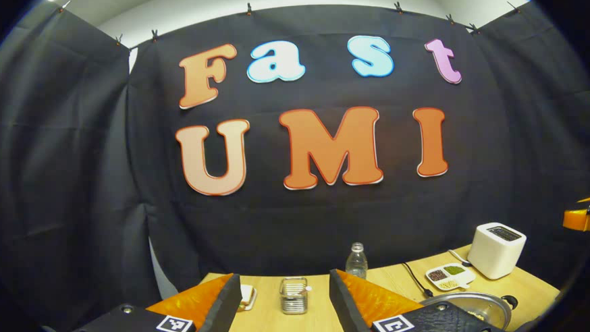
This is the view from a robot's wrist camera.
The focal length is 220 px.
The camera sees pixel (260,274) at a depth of 80.1cm.
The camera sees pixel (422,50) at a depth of 70.6cm.
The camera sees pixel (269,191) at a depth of 76.4cm.
